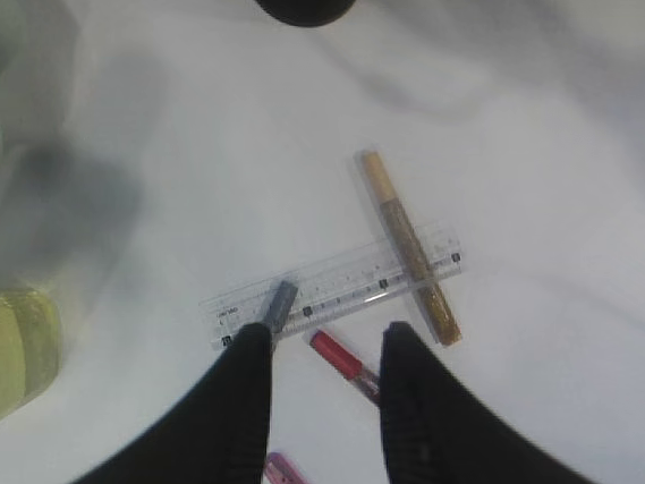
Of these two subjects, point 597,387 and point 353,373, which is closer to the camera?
point 353,373

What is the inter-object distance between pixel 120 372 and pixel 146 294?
0.047 metres

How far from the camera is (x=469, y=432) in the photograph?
0.260 ft

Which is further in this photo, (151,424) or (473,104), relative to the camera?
(473,104)

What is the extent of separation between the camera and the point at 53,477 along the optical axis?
321mm

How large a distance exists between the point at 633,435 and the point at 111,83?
40.2cm

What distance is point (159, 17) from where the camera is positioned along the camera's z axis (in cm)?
34.2

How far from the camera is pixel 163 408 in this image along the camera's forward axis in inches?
13.07

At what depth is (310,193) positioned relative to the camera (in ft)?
1.153

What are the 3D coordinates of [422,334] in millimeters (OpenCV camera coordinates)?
(63, 59, 359)

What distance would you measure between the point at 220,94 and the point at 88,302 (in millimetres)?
148

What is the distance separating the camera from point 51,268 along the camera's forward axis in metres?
0.325

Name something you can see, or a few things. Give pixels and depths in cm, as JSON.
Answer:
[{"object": "ruler", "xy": [333, 287], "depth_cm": 34.9}]

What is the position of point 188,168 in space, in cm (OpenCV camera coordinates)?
(-8.2, -4.5, 34.0)

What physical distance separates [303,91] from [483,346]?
0.659 feet

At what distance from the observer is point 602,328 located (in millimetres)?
377

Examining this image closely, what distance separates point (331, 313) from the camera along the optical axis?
0.349 meters
